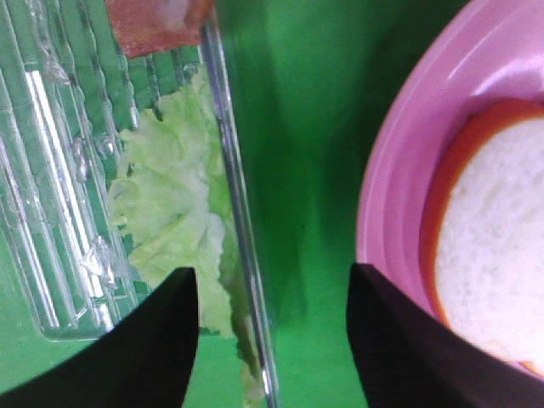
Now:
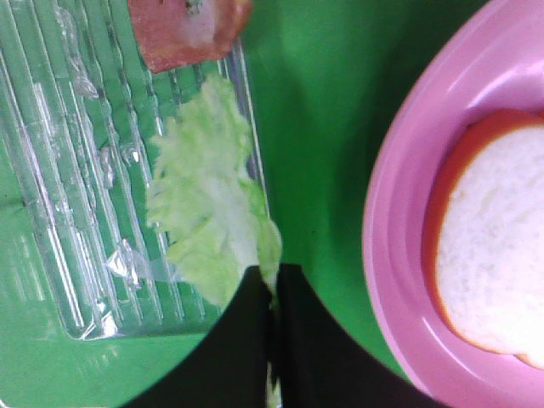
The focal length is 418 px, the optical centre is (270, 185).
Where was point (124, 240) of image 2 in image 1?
[99, 237]
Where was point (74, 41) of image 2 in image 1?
[43, 23]
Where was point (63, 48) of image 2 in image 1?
[32, 31]
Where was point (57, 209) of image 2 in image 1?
[28, 203]
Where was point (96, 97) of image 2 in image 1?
[67, 84]
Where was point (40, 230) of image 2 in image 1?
[10, 225]
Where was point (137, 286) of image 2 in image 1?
[113, 285]
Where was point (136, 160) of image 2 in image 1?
[111, 152]
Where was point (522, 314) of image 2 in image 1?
[525, 320]
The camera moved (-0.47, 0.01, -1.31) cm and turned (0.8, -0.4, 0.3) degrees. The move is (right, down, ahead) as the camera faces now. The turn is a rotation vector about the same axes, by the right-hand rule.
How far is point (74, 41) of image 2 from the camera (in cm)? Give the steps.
Match in image 1: (43, 23)
Lens distortion: small
Without the rotation = (43, 23) rotated by (-0.8, 0.4, -0.3) degrees = (47, 31)
Shift in x = 47 - 74 = -27 px
Pixels from centre = 47 - 270 = -223 px
Depth = (focal length · move right - pixels from centre · move ahead) / shift = (418 · (-0.47) - (-223) · (-1.31)) / (-27) = (-196.46 - 292.13) / (-27) = -488.59 / (-27) = 18.1 cm
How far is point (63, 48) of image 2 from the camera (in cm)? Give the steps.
Match in image 1: (32, 31)
Lens distortion: small
Without the rotation = (32, 31) rotated by (-0.8, 0.4, -0.3) degrees = (36, 39)
Shift in x = 36 - 63 = -27 px
Pixels from centre = 36 - 270 = -234 px
Depth = (focal length · move right - pixels from centre · move ahead) / shift = (418 · (-0.47) - (-234) · (-1.31)) / (-27) = (-196.46 - 306.54) / (-27) = -503 / (-27) = 18.6 cm
